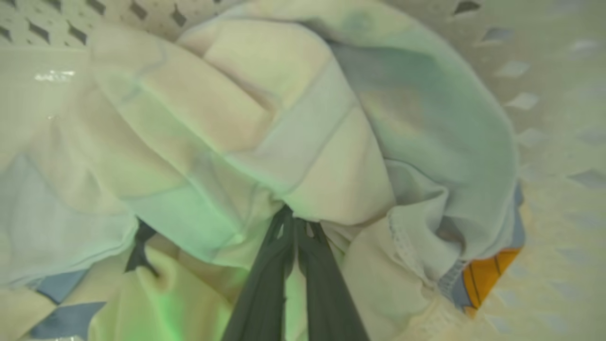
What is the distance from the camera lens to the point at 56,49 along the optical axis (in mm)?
80

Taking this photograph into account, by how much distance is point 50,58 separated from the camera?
0.267 ft
